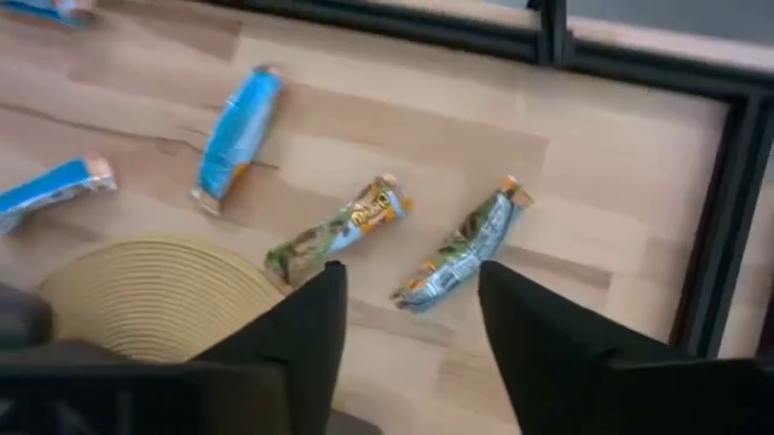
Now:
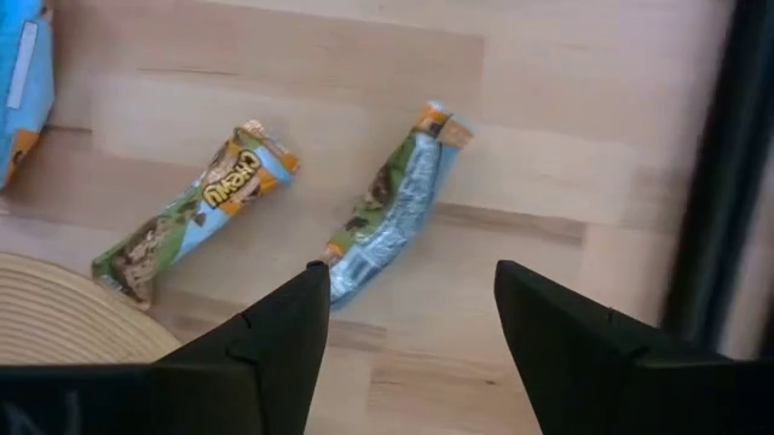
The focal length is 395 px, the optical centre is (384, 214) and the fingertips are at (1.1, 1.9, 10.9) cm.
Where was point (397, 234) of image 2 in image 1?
[476, 259]
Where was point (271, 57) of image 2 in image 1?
[403, 135]
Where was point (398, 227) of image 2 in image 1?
[477, 255]
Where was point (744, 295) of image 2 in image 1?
[726, 343]
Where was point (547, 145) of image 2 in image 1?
[585, 214]
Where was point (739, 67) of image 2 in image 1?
[723, 177]
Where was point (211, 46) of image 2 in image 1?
[365, 124]
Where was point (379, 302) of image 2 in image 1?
[453, 310]
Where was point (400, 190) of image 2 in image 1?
[482, 230]
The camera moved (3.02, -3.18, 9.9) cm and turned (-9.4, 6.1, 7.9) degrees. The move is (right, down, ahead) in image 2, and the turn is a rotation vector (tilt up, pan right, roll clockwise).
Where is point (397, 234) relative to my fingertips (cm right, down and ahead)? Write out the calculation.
Same point in image 1: (476, 259)
Lens distortion: small
With the camera's turn undone = (476, 259) rotated by (9.4, -6.1, -7.9) degrees = (433, 184)
Shift in y = 184 - 234 = -50 px
Pixels from centre = 184 - 214 = -30 px
Depth = (focal length * move down - pixels from centre * move ahead) / shift = (395 * (-3.18) - (-30) * 9.9) / (-50) = (-1256.1 - (-297)) / (-50) = -959.1 / (-50) = 19.2 cm
Right of the camera = (x - centre x) * depth / focal length = (397 - 384) * 19.2 / 395 = 0.6 cm
Down from the camera = (y - centre y) * depth / focal length = (234 - 214) * 19.2 / 395 = 1.0 cm
From the fingertips = (right, down, depth) - fingertips = (0.6, 1.0, 19.2) - (1.1, 1.9, 10.9) = (-0.5, -0.9, 8.3) cm
Between the fingers? no
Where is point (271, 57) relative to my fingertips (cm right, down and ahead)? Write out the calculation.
Same point in image 1: (403, 135)
Lens distortion: small
With the camera's turn undone = (403, 135) rotated by (9.4, -6.1, -7.9) degrees = (345, 66)
Shift in x = 345 - 271 = 74 px
Pixels from centre = 345 - 384 = -39 px
Depth = (focal length * move right - pixels from centre * move ahead) / shift = (395 * 3.02 - (-39) * 9.9) / 74 = (1192.9 - (-386.1)) / 74 = 1579 / 74 = 21.3 cm
Right of the camera = (x - centre x) * depth / focal length = (271 - 384) * 21.3 / 395 = -6.1 cm
Down from the camera = (y - centre y) * depth / focal length = (57 - 214) * 21.3 / 395 = -8.5 cm
From the fingertips = (right, down, depth) - fingertips = (-6.1, -8.5, 21.3) - (1.1, 1.9, 10.9) = (-7.2, -10.4, 10.4) cm
Between the fingers? no
